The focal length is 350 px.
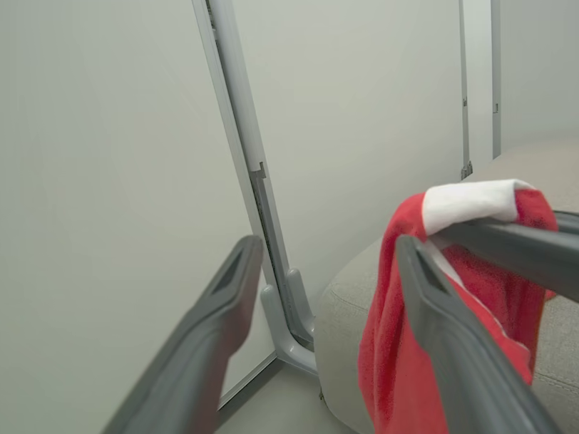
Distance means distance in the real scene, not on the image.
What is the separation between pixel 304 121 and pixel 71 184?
463 mm

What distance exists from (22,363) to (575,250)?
24.77 inches

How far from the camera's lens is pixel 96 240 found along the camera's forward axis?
1.801ft

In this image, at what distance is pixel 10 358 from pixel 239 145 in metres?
0.469

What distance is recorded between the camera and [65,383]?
1.769ft

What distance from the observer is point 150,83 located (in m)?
0.575

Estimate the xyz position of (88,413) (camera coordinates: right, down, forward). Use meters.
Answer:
(-0.305, 0.300, 0.561)

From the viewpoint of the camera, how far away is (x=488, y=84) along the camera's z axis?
120.4cm

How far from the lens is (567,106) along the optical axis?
1.008 m

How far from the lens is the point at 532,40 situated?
1.023 m

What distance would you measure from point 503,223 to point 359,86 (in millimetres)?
861

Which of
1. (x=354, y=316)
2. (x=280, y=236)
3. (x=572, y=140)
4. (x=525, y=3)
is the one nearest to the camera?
(x=354, y=316)

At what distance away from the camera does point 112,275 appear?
56.8cm

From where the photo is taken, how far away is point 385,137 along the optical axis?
100.8 centimetres

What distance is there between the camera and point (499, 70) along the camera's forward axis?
1.147 metres

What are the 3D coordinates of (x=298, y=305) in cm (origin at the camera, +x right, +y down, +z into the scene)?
(2.5, 21.3, 84.2)

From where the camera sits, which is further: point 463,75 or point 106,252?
point 463,75

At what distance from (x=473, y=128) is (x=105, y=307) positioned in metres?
1.362

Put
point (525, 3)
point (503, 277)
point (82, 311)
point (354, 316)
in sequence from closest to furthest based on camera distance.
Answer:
point (503, 277) < point (354, 316) < point (82, 311) < point (525, 3)

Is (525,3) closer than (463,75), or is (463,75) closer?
(525,3)

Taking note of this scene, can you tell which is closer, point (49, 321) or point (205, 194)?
point (49, 321)

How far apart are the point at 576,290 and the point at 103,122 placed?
1.925 feet

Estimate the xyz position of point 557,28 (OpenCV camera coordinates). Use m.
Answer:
(0.821, -0.587, 0.952)
